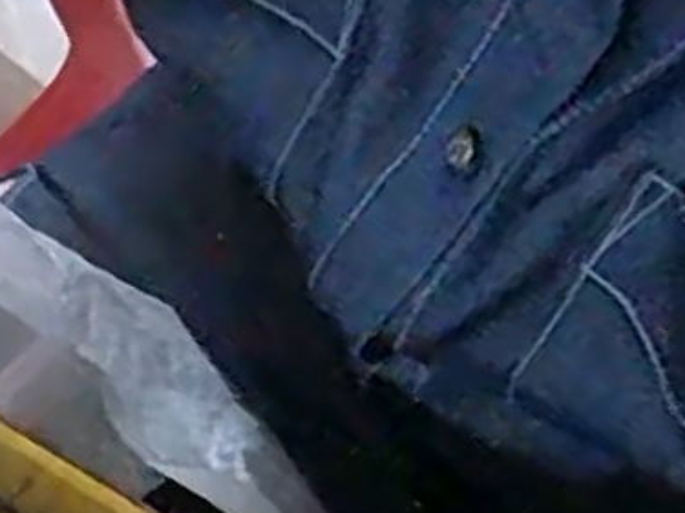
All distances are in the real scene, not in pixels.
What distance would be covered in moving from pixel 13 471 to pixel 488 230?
164 millimetres

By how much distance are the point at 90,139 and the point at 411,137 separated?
14.47 inches

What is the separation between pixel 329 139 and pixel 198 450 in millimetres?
211

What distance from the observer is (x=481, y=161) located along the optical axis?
0.916 ft

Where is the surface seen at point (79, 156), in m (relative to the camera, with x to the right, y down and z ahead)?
(-0.135, -0.052, 0.625)

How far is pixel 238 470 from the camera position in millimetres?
492

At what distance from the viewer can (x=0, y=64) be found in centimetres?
120.5

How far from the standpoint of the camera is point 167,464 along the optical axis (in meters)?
0.442

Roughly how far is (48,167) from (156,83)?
70mm

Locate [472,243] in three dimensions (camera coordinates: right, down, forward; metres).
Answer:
(0.030, -0.003, 0.287)

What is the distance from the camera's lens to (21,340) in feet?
1.948

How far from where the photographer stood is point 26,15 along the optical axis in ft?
3.525

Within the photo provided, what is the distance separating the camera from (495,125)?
0.274 meters

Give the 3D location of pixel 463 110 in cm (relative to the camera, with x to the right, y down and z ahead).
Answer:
(2.7, -3.3, 27.9)

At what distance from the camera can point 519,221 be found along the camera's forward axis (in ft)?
0.902

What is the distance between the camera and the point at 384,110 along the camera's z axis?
0.292 metres
